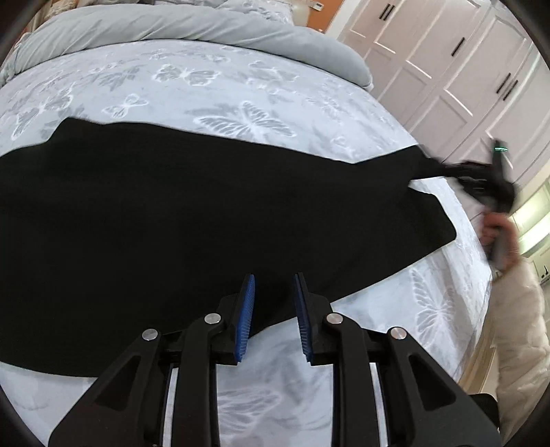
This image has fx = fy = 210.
Operator: Give me the depth of the spot at pixel x=282, y=130. I need it in m.
Robot: Maybe 0.283 m.
Operator: Range to the spot at pixel x=335, y=141? I need it in m.
Robot: 0.329 m, roughly.
Operator: Looking at this photo, what's the depth of the spot at pixel x=313, y=345? I need it in m.
Robot: Somewhere near 0.067 m.
Operator: Next: the spot at pixel x=365, y=278 or the spot at pixel x=243, y=90, which is closer to the camera?
Robot: It looks like the spot at pixel x=365, y=278 is nearer.
